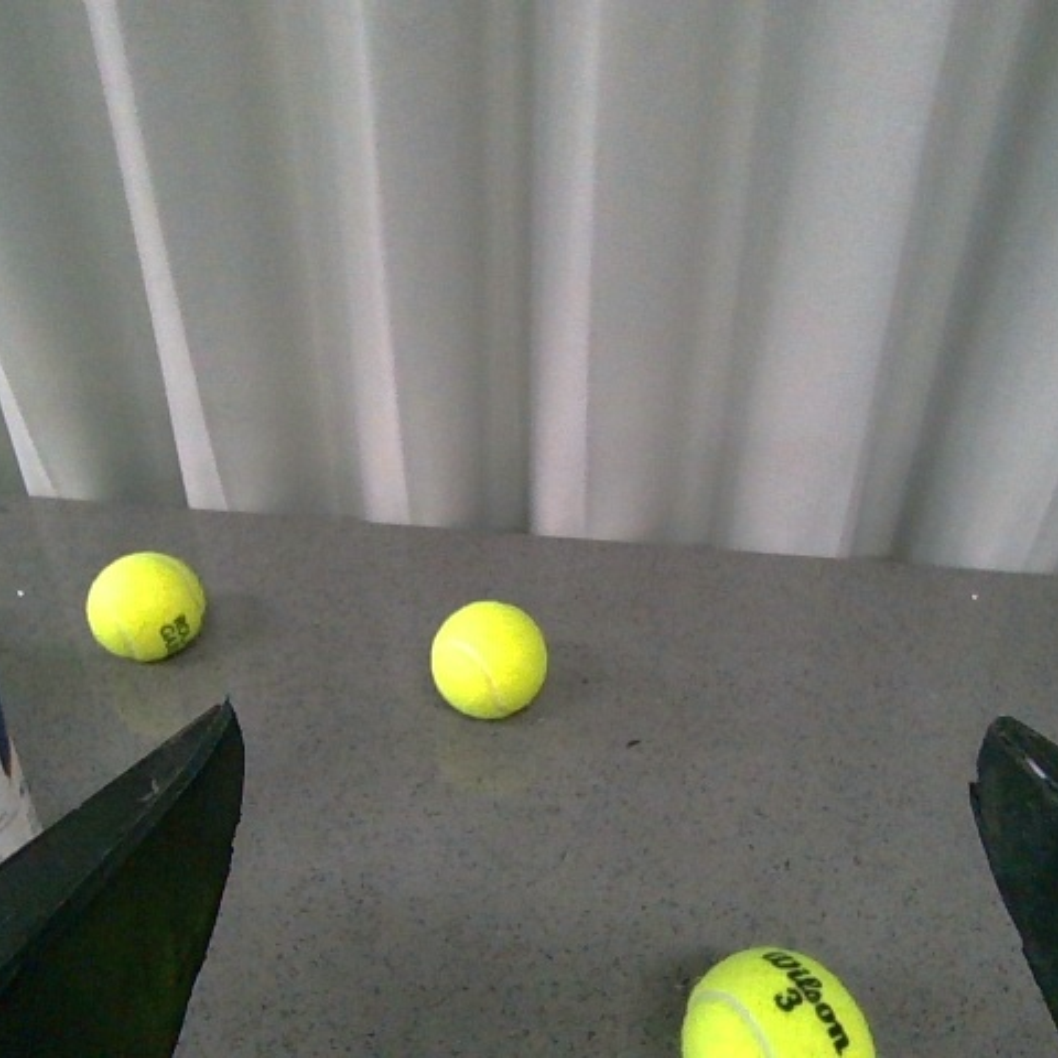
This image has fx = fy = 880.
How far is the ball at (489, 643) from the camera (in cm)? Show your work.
True span ≈ 6.6 cm
Endpoints: (489, 602), (489, 717)
Span in pixels = 717 − 602 = 115 px
Distance from the camera = focal length × true span / span in pixels = 880 × 6.6 / 115 = 50.5 cm
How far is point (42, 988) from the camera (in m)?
0.065
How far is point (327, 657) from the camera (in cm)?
57.8
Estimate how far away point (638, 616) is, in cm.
62.7
